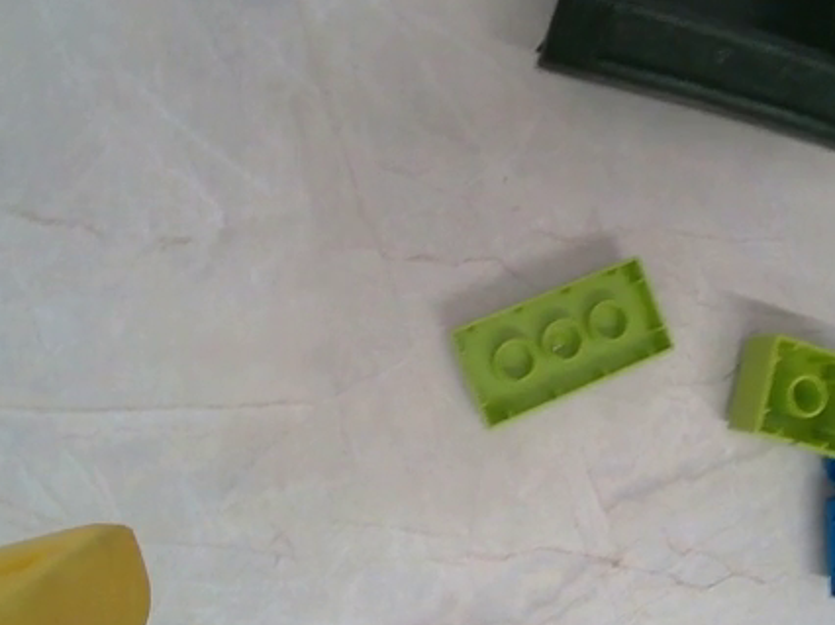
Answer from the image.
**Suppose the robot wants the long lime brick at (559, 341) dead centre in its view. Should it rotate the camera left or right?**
right

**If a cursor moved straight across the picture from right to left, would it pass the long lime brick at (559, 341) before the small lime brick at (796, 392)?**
no

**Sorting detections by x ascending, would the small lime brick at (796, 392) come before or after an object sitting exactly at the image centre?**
after

